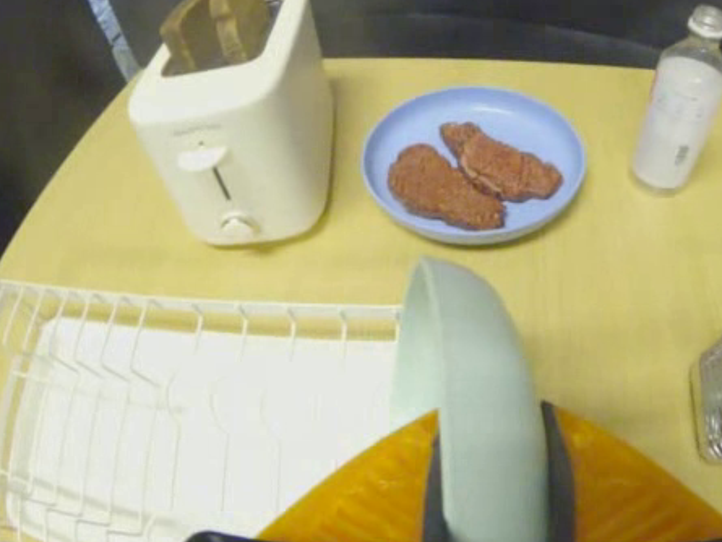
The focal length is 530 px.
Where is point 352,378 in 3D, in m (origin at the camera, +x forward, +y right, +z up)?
(0.375, -0.009, -0.088)

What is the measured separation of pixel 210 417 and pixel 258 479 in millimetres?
65

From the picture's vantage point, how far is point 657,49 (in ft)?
2.043

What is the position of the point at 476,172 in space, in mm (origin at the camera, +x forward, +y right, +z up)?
(465, 103, 102)

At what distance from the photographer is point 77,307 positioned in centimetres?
45.4

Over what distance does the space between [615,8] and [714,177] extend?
13.99 inches

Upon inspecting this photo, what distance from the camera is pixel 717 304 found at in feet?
1.172

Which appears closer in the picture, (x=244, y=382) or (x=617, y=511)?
(x=617, y=511)

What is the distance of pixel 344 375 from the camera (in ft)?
1.238

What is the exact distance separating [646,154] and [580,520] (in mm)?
423

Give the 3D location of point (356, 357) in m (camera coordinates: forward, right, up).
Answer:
(0.384, -0.006, -0.072)

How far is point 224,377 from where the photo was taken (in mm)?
394

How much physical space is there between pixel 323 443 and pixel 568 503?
0.282 metres

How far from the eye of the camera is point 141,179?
21.99 inches

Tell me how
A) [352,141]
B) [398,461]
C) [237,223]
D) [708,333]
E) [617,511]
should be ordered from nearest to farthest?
[617,511] → [398,461] → [708,333] → [237,223] → [352,141]

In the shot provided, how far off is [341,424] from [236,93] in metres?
0.270

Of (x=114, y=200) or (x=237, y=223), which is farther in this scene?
(x=114, y=200)

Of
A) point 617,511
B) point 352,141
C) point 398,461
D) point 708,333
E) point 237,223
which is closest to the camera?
point 617,511

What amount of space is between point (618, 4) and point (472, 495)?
2.465 feet

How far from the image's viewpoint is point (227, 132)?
0.359 metres

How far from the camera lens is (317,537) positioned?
0.089 meters

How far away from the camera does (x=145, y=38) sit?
2.549 ft
